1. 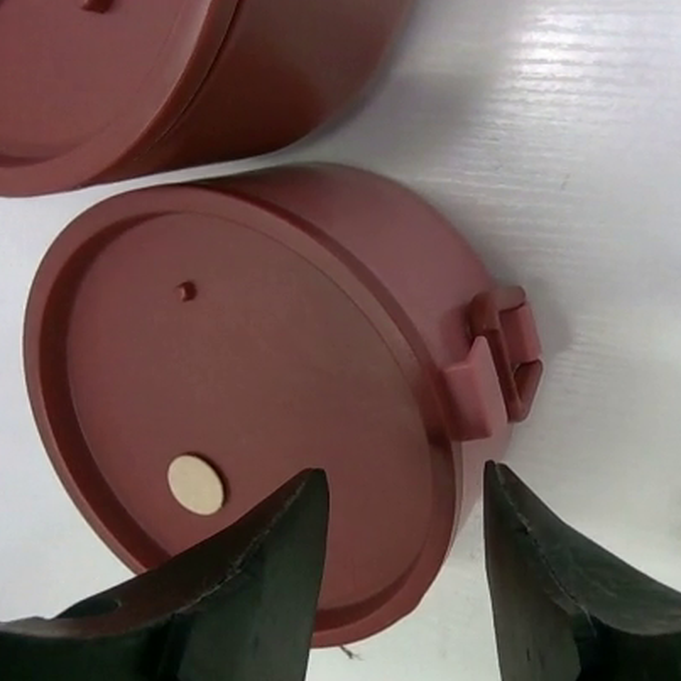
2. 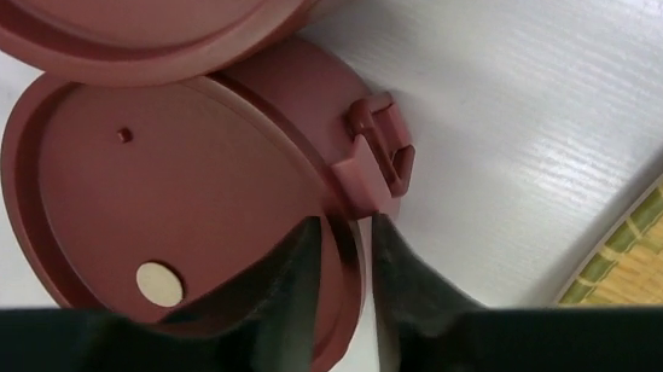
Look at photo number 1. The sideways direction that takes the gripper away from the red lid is right.
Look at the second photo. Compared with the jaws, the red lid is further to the left in the image.
